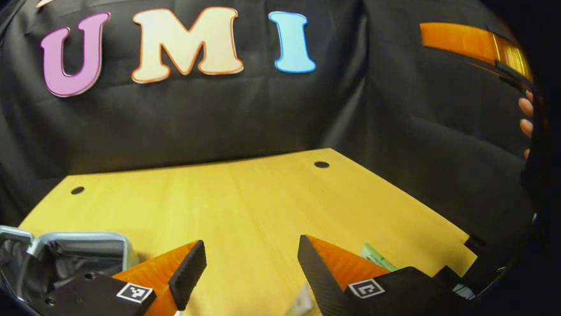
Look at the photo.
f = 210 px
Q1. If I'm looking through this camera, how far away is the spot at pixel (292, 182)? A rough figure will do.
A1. Its depth is about 0.56 m.

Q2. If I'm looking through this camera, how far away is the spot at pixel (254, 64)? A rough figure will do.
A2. Its depth is about 0.59 m.

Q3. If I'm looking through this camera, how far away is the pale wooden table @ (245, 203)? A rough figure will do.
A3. Its depth is about 0.45 m.

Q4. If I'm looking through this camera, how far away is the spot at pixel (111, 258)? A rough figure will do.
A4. Its depth is about 0.20 m.

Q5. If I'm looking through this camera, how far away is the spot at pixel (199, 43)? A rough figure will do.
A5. Its depth is about 0.48 m.

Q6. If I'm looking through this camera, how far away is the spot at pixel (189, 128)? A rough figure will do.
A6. Its depth is about 0.58 m.

